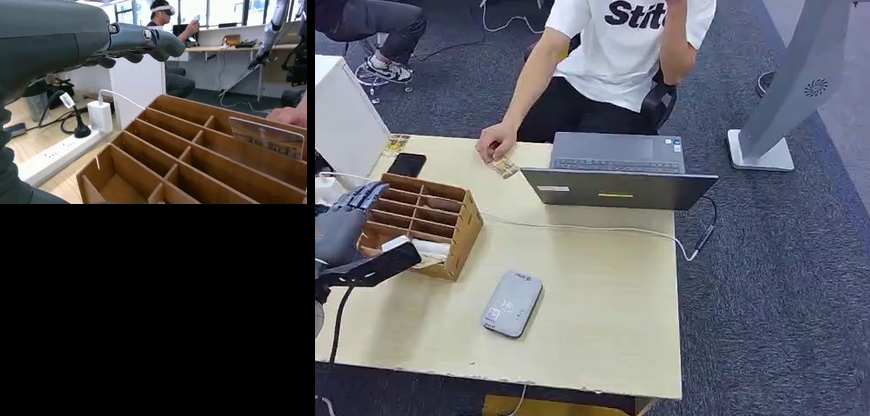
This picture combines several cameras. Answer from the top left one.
| the white charger located at column 99, row 116 grasp width | 54 mm. |
| estimated depth of the card located at column 266, row 137 | 158 mm. |
